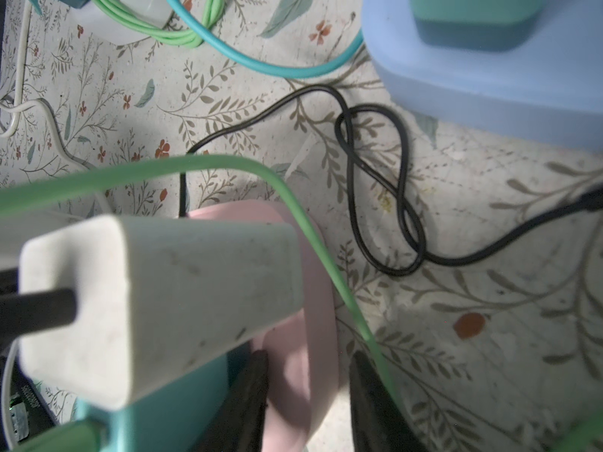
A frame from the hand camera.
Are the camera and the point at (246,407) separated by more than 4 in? No
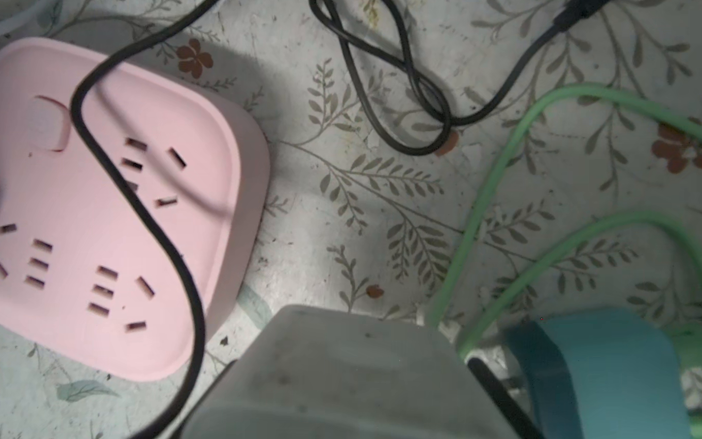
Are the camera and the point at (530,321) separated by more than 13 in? No
